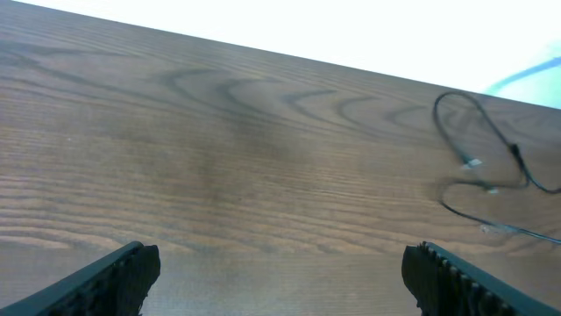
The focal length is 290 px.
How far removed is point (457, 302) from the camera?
0.253 ft

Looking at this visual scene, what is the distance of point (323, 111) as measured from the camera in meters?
0.499

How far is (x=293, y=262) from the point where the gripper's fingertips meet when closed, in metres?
0.307

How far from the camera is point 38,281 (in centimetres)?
30.3

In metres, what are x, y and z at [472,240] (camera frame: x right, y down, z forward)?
(0.320, 0.138, 0.478)

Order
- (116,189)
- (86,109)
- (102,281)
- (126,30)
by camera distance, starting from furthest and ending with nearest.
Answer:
(126,30), (86,109), (116,189), (102,281)

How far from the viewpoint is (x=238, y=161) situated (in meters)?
0.420

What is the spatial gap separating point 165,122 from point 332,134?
266 mm

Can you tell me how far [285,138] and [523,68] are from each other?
525 millimetres

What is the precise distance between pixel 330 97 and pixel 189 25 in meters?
0.269

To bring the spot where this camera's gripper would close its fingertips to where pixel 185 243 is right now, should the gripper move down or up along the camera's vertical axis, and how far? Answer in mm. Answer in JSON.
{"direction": "down", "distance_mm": 73}

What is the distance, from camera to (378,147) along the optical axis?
1.643ft

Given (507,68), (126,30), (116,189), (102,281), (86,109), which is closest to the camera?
(102,281)

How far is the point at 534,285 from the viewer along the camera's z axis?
475mm

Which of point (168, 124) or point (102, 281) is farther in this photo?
point (168, 124)

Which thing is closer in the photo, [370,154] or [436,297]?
[436,297]

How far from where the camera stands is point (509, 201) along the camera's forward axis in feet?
1.761

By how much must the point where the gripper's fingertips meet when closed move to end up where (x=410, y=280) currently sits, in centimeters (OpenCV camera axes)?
(4.8, 1.1, 0.8)

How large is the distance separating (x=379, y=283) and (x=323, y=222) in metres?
0.117

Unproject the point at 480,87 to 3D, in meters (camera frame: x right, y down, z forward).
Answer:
(0.443, -0.158, 0.630)

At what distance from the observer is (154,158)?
0.388 metres

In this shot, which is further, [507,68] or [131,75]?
[507,68]

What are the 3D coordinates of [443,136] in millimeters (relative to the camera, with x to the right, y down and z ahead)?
(317, -43, 557)

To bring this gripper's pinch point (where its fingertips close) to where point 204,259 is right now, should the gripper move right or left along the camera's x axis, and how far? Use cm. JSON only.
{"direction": "left", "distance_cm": 9.7}

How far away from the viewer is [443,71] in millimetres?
582

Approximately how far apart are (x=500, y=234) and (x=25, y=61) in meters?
0.798

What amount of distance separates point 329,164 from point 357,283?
17.8cm
